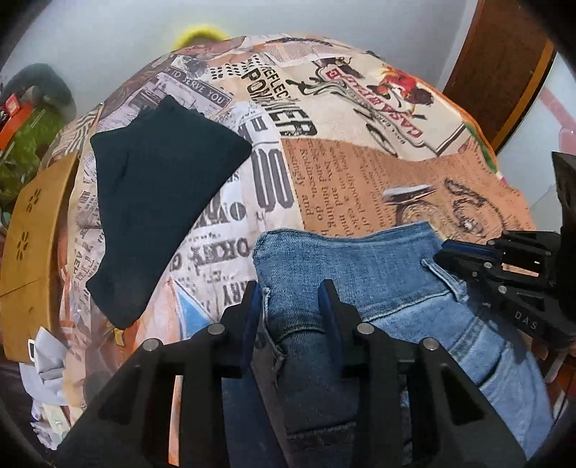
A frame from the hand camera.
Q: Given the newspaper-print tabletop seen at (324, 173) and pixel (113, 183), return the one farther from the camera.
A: Pixel (113, 183).
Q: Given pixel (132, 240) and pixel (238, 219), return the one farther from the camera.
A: Pixel (132, 240).
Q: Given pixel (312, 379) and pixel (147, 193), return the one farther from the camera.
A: Pixel (147, 193).
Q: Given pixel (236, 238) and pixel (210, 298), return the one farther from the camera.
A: Pixel (236, 238).
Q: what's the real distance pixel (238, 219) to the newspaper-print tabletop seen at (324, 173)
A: About 9.1 centimetres.
